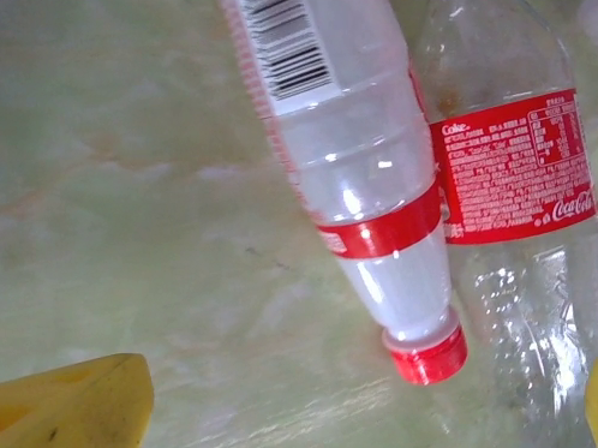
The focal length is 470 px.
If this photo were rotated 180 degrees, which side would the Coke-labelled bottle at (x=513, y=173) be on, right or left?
left
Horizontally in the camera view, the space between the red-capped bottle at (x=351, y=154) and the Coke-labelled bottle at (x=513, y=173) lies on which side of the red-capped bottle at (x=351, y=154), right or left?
right
